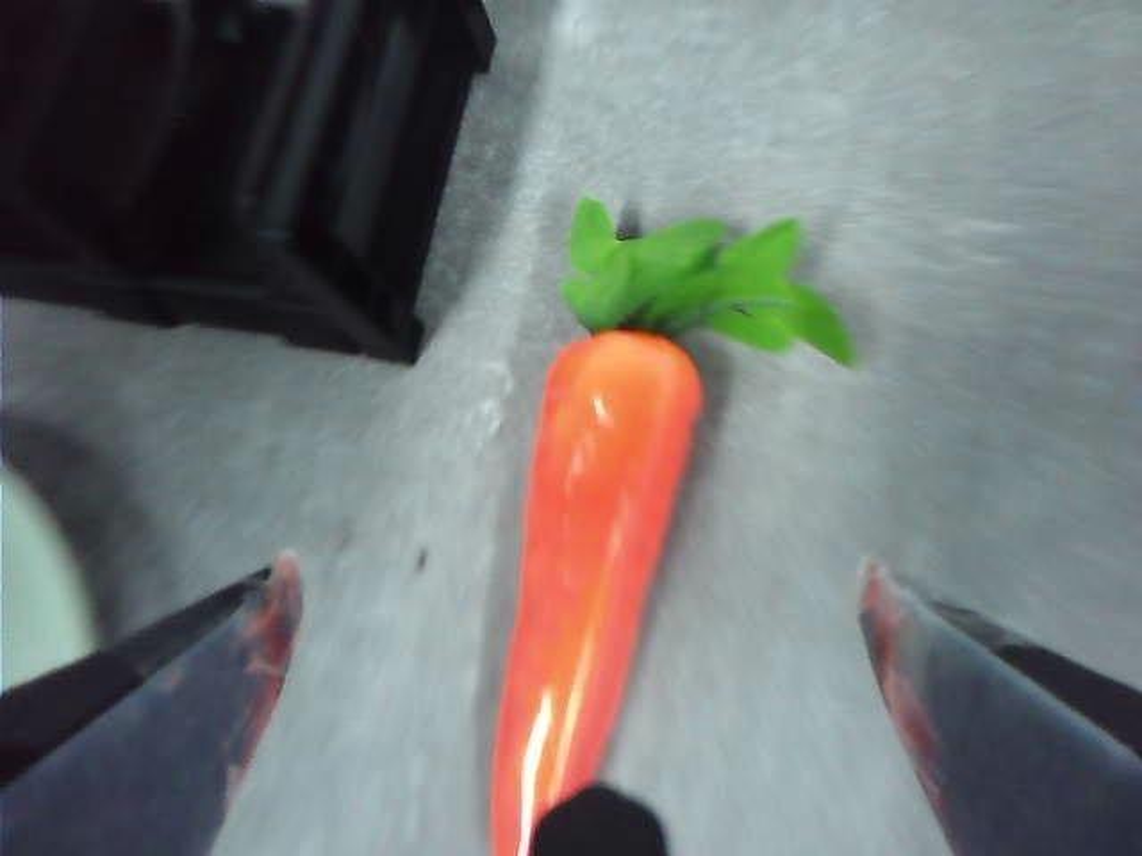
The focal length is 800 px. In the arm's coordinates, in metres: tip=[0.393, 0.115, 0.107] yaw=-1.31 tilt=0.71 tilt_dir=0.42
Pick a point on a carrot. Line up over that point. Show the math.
Carrot: pixel (598, 484)
Where the gripper would land: (618, 619)
Offset right in the picture ≈ -0.004 m
Offset up in the picture ≈ 0.032 m
Picture right, in the arm's axes = (cos(yaw), sin(yaw)) = (cos(-1.31), sin(-1.31)) = (0.258, -0.966)
Picture up, in the arm's axes = (-sin(yaw), cos(yaw)) = (0.966, 0.258)
Move = offset right · picture right + offset up · picture up = -0.004 · (0.258, -0.966) + 0.032 · (0.966, 0.258) = (0.030, 0.012) m
Goal = tip + move = (0.393, 0.115) + (0.030, 0.012) = (0.423, 0.127) m
Distance to move = √(0.030² + 0.012²) = 0.032 m
Lined up before the move (within 0.02 m)? 0.032 ≥ 0.02, so no
